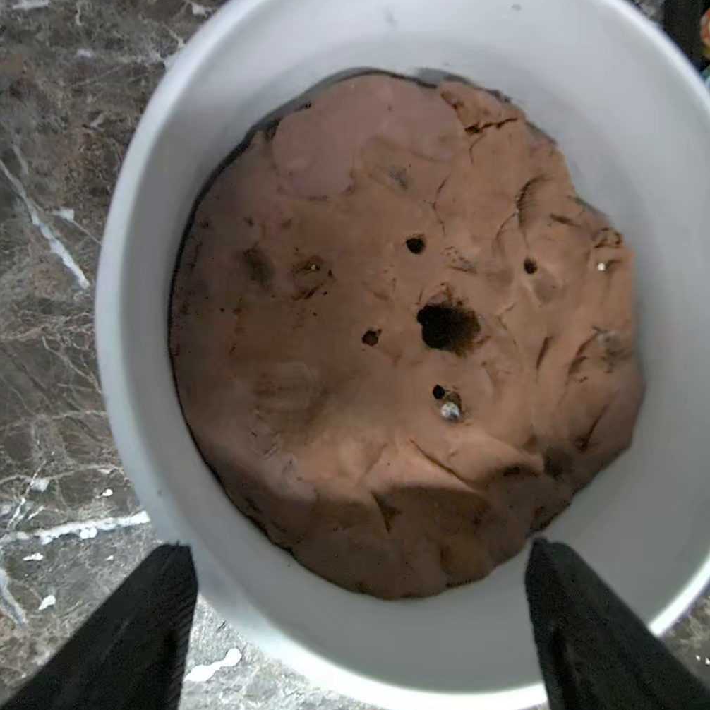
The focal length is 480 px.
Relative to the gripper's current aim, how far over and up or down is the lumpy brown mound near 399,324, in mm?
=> 13 millimetres to the right, 5 millimetres up.
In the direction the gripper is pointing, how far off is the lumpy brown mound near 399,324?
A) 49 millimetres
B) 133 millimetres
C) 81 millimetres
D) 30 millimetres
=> C
